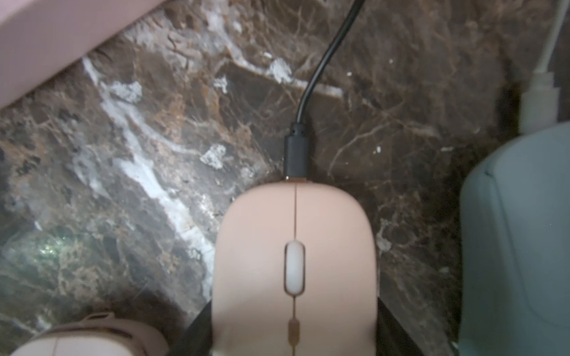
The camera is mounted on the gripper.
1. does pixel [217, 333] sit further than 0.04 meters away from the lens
yes
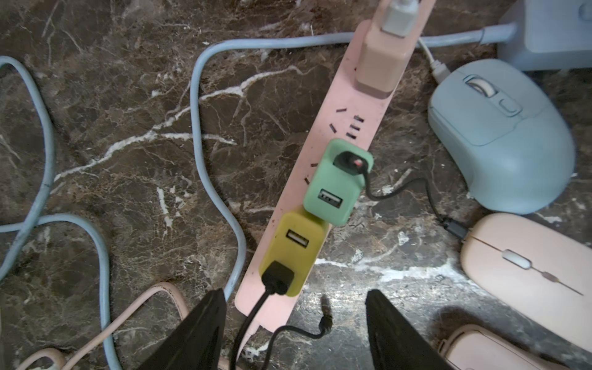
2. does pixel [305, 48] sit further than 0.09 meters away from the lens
yes
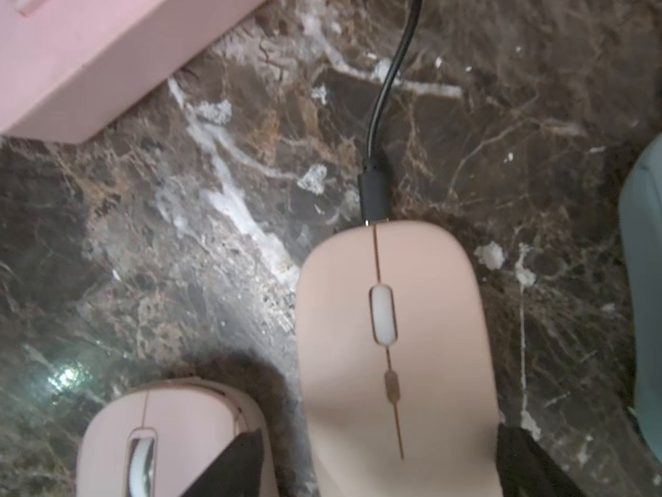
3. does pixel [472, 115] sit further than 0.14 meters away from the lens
no
